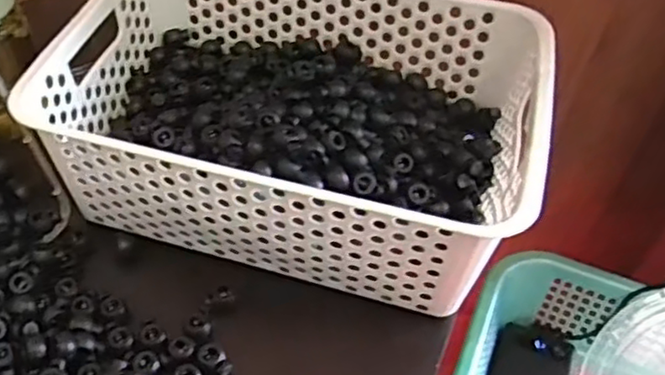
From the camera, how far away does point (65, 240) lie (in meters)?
0.441

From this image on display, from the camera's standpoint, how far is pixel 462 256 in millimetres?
368

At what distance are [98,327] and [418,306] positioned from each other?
0.653 feet

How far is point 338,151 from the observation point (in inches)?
17.36

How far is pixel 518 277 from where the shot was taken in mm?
717

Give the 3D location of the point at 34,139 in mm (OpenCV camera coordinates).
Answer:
(-191, -30, 408)

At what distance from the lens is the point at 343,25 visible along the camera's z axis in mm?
511

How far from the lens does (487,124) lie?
507mm

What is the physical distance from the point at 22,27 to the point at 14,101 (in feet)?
0.398

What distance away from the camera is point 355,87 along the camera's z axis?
1.583ft

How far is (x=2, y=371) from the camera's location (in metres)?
0.371

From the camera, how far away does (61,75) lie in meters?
0.423

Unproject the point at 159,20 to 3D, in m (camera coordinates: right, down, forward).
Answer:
(-0.142, -0.136, 0.530)

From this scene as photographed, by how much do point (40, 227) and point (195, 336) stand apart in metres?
0.128

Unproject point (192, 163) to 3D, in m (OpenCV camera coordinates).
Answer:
(-0.079, -0.014, 0.368)

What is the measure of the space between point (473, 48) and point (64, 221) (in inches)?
12.47
